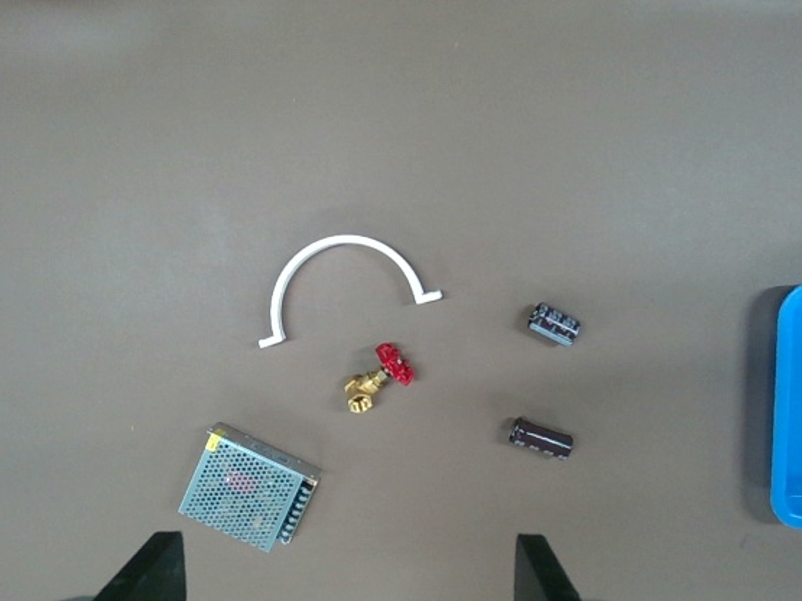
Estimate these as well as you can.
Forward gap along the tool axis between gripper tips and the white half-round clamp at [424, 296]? 43.0 centimetres
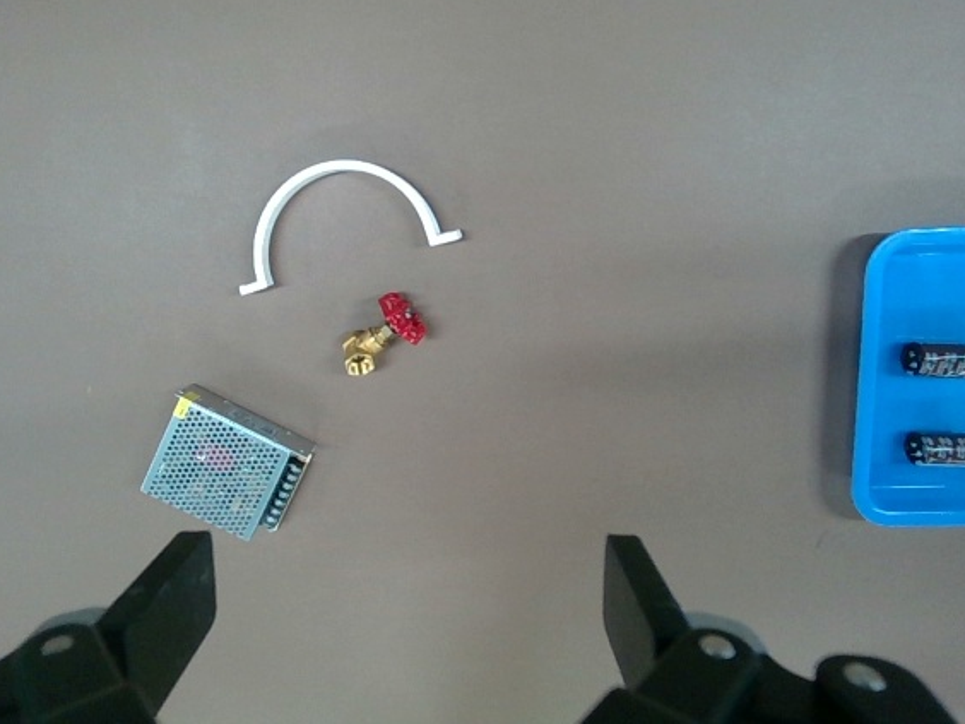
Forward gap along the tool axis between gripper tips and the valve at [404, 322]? 40.0 centimetres
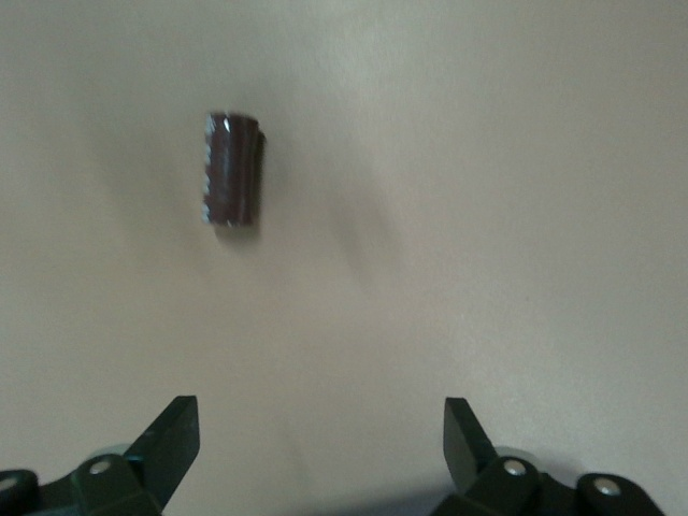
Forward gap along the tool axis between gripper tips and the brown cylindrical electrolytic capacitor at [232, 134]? 7.5 centimetres
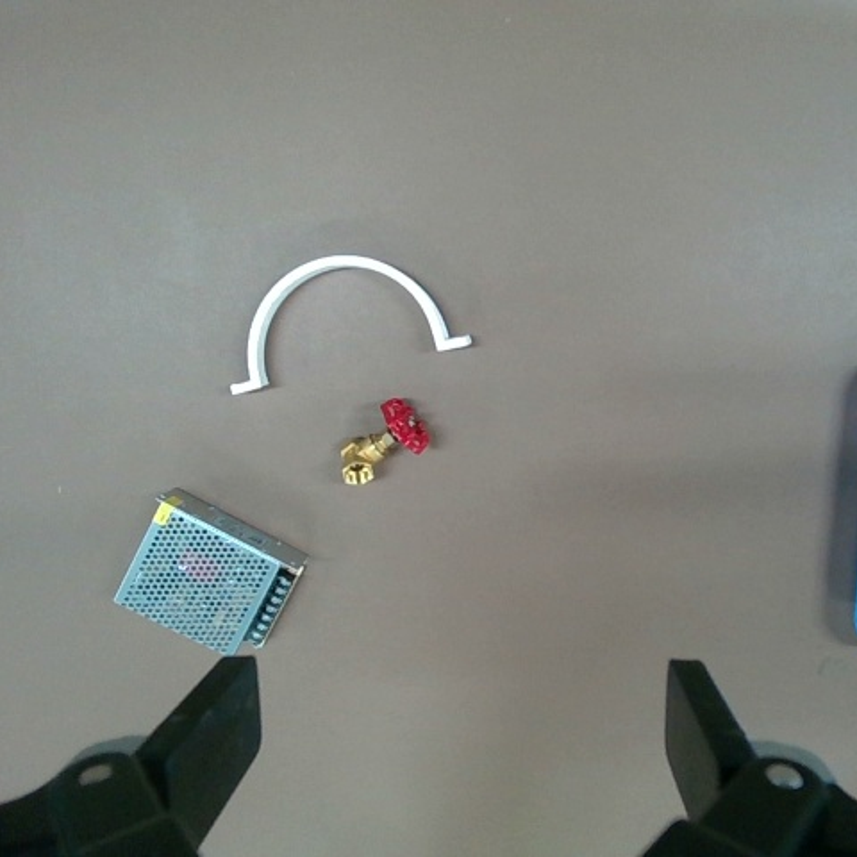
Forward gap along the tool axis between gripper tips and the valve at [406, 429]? 39.3 centimetres
